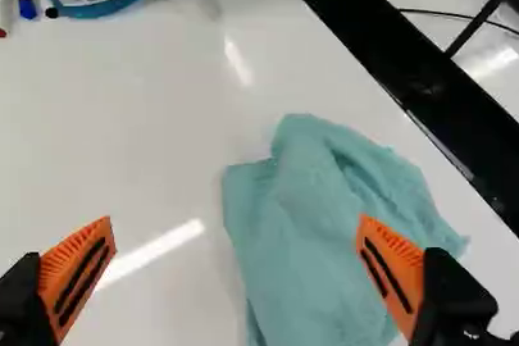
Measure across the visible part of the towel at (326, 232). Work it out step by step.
Physical span ≈ 20.0 cm
Edges: (247, 334), (391, 150)
Span in pixels = √((391 − 247)² + (334 − 150)²) = 234 px
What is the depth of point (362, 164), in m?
0.264
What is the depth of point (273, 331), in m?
0.229
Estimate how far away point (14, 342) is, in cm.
10.2
